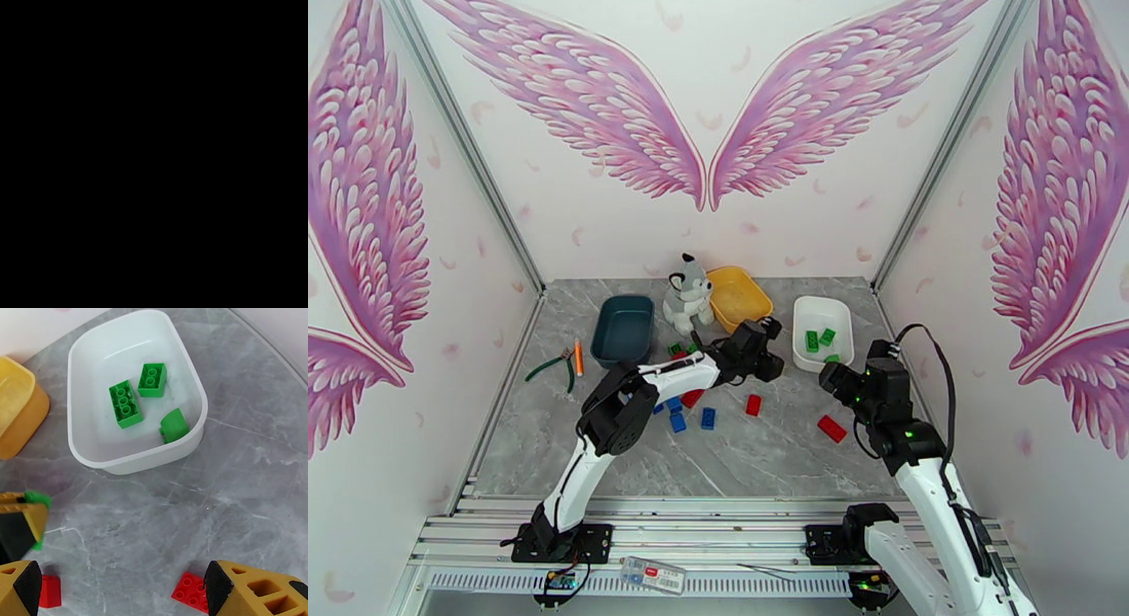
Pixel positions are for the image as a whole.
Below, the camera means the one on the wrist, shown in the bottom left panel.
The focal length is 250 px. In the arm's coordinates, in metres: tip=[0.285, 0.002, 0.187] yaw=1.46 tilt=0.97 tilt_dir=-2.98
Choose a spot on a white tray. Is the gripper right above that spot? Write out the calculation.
White tray: at (137, 464)
Spot straight below the gripper: (184, 564)
Error right in the image ≈ -0.037 m
Error up in the image ≈ 0.110 m
Image right, in the arm's axes = (cos(yaw), sin(yaw)) = (cos(1.46), sin(1.46)) = (0.111, 0.994)
Image up, in the arm's axes = (-sin(yaw), cos(yaw)) = (-0.994, 0.111)
Move = error right × image right + error up × image up = -0.037 × (0.111, 0.994) + 0.110 × (-0.994, 0.111) = (-0.113, -0.025) m
Target = tip + move = (0.285, 0.002) + (-0.113, -0.025) = (0.172, -0.023) m
Distance to move = √((-0.113)² + (-0.025)²) = 0.116 m
Lined up (within 0.02 m)? 0.116 ≥ 0.02, so no
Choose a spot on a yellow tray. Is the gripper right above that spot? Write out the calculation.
Yellow tray: at (27, 416)
Spot straight below the gripper: (184, 564)
Error right in the image ≈ -0.214 m
Error up in the image ≈ 0.218 m
Image right, in the arm's axes = (cos(yaw), sin(yaw)) = (cos(1.46), sin(1.46)) = (0.111, 0.994)
Image up, in the arm's axes = (-sin(yaw), cos(yaw)) = (-0.994, 0.111)
Move = error right × image right + error up × image up = -0.214 × (0.111, 0.994) + 0.218 × (-0.994, 0.111) = (-0.240, -0.189) m
Target = tip + move = (0.285, 0.002) + (-0.240, -0.189) = (0.045, -0.187) m
Distance to move = √((-0.240)² + (-0.189)²) = 0.305 m
Lined up (within 0.02 m)? 0.305 ≥ 0.02, so no
